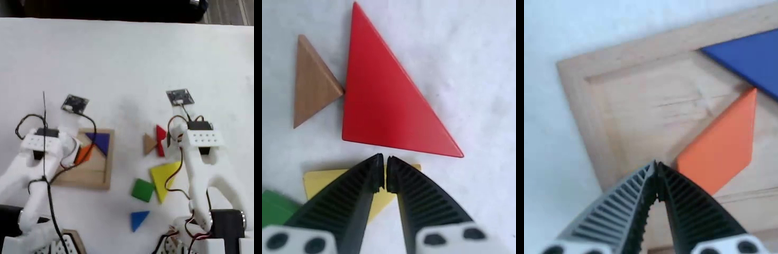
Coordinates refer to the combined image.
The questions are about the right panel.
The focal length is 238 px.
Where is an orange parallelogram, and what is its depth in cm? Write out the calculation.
Pixel: (719, 148)
Edge pixels: (711, 123), (749, 164)
Apparent size = sqrt((749 - 711)^2 + (164 - 123)^2) = 56 px
Real size: about 2.9 cm
Distance = focal length * real size / apparent size = 238 * 2.9 / 56 = 12.3 cm
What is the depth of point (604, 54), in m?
0.107
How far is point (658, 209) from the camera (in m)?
0.129
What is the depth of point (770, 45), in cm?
10.1
